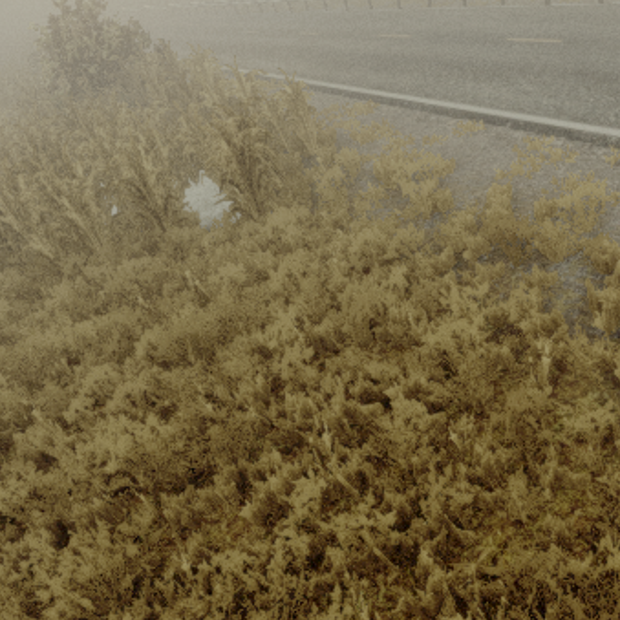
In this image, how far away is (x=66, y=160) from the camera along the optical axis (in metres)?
10.1

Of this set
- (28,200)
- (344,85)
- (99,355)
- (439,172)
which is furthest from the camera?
(344,85)

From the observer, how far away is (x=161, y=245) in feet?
30.2

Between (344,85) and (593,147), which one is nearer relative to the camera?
(593,147)

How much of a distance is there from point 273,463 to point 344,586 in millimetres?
1289

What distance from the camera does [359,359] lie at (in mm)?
5737

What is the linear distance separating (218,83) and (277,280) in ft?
23.4

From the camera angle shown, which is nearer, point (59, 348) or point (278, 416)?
point (278, 416)

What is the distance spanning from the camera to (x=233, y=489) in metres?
5.31

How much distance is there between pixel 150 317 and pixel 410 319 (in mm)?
3481

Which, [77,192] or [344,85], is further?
[344,85]

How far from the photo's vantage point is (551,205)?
22.7 ft

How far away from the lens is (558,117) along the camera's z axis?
9.06 metres

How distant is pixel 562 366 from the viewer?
520 centimetres

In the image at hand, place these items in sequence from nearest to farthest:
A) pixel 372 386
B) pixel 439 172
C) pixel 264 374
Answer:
pixel 372 386
pixel 264 374
pixel 439 172

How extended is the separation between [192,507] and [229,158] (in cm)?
550

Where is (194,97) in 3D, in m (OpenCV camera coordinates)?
(-2.72, -5.25, 14.81)

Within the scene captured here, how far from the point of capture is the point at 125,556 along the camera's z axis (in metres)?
5.10

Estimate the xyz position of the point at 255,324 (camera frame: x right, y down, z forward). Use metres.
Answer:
(-0.59, 0.15, 7.06)

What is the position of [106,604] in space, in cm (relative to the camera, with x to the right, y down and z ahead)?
(-144, 215, 479)

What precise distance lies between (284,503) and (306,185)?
6.13 m

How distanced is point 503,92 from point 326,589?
9.68m

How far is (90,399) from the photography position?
272 inches
